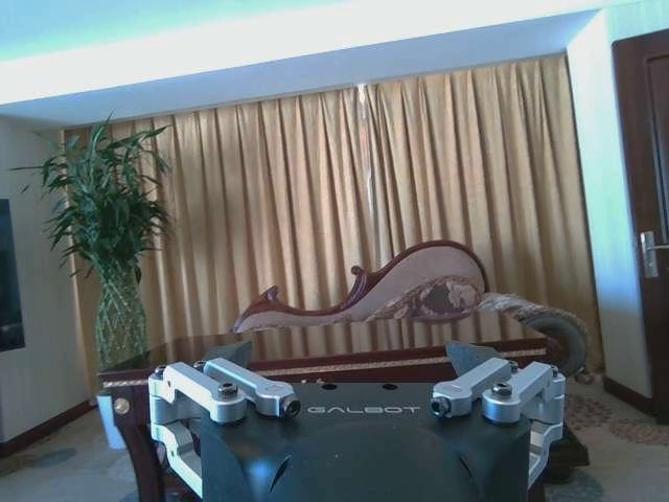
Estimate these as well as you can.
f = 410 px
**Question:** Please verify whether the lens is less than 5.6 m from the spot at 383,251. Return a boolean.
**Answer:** True

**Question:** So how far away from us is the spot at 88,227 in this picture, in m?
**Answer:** Approx. 2.55 m

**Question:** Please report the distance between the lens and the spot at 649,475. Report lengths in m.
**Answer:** Approx. 1.69 m

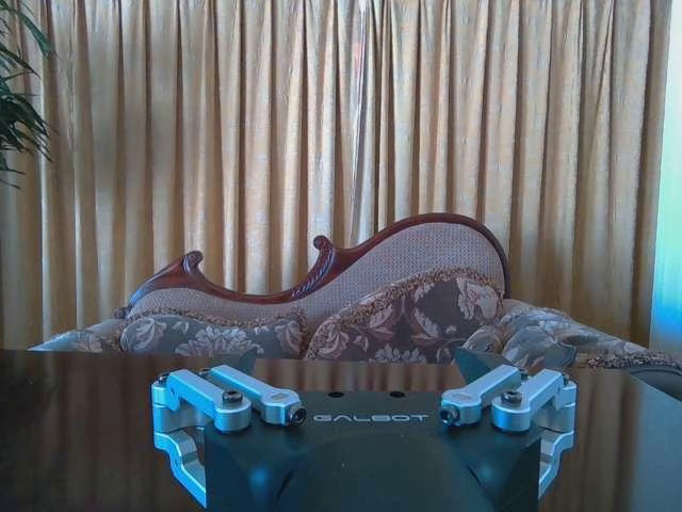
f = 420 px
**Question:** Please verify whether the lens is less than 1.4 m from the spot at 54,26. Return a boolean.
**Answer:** False

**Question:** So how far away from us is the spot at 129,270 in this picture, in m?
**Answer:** Approx. 2.40 m

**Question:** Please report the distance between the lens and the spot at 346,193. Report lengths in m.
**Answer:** Approx. 2.31 m

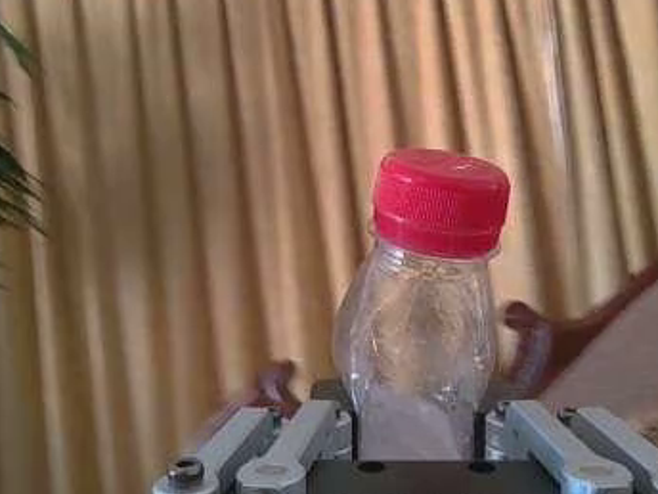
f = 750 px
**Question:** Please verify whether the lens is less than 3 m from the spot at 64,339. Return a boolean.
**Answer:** True

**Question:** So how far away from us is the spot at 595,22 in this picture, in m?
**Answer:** Approx. 2.07 m

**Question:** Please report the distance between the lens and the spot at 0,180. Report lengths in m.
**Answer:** Approx. 2.09 m

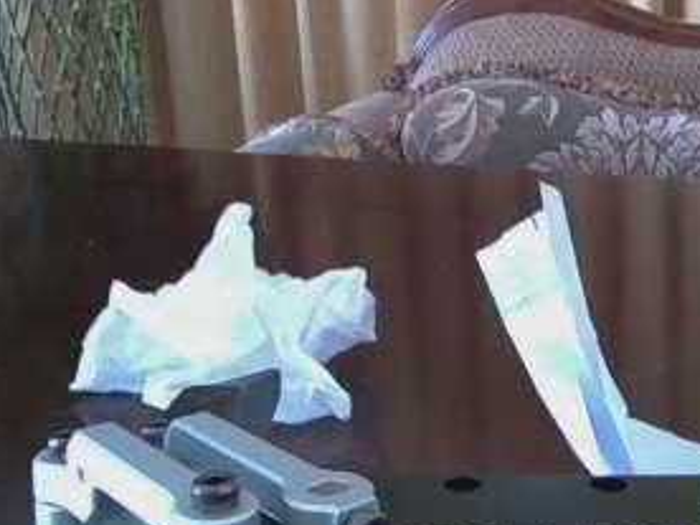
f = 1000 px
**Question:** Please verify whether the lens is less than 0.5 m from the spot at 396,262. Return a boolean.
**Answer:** True

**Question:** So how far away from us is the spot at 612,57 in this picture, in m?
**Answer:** Approx. 1.54 m

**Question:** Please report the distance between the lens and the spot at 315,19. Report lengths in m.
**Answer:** Approx. 2.48 m

